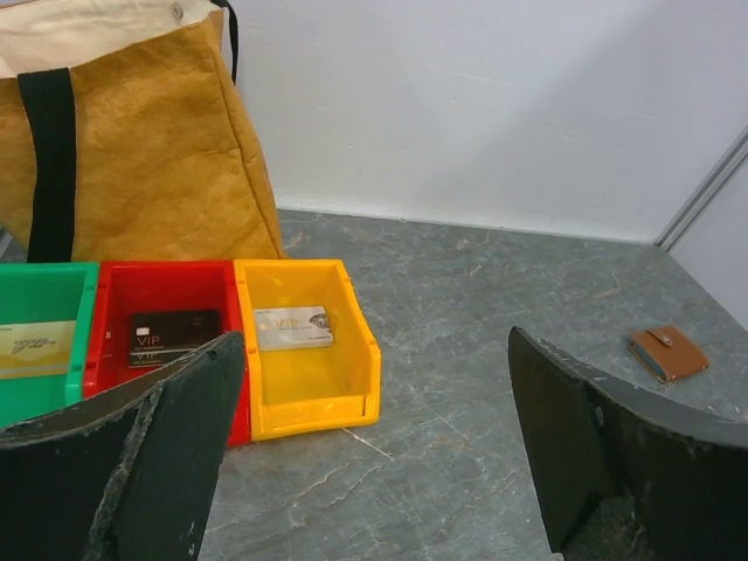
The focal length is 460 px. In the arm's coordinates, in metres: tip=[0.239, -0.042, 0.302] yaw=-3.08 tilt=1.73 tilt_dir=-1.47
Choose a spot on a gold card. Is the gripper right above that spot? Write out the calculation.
Gold card: pixel (35, 350)
Spot straight below the gripper: below the image
Error right in the image ≈ -0.260 m
Error up in the image ≈ 0.182 m
Image right, in the arm's axes = (cos(yaw), sin(yaw)) = (cos(-3.08), sin(-3.08)) = (-0.998, -0.062)
Image up, in the arm's axes = (-sin(yaw), cos(yaw)) = (0.062, -0.998)
Move = error right * image right + error up * image up = -0.260 * (-0.998, -0.062) + 0.182 * (0.062, -0.998) = (0.271, -0.166) m
New position = tip + move = (0.239, -0.042) + (0.271, -0.166) = (0.510, -0.208) m
Distance to move = sqrt(0.271^2 + (-0.166)^2) = 0.318 m
Lined up (within 0.02 m)? 0.318 >= 0.02, so no
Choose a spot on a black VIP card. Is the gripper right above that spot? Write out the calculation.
Black VIP card: pixel (161, 336)
Spot straight below the gripper: below the image
Error right in the image ≈ -0.157 m
Error up in the image ≈ 0.216 m
Image right, in the arm's axes = (cos(yaw), sin(yaw)) = (cos(-3.08), sin(-3.08)) = (-0.998, -0.062)
Image up, in the arm's axes = (-sin(yaw), cos(yaw)) = (0.062, -0.998)
Move = error right * image right + error up * image up = -0.157 * (-0.998, -0.062) + 0.216 * (0.062, -0.998) = (0.170, -0.206) m
New position = tip + move = (0.239, -0.042) + (0.170, -0.206) = (0.409, -0.248) m
Distance to move = sqrt(0.170^2 + (-0.206)^2) = 0.267 m
Lined up (within 0.02 m)? 0.267 >= 0.02, so no
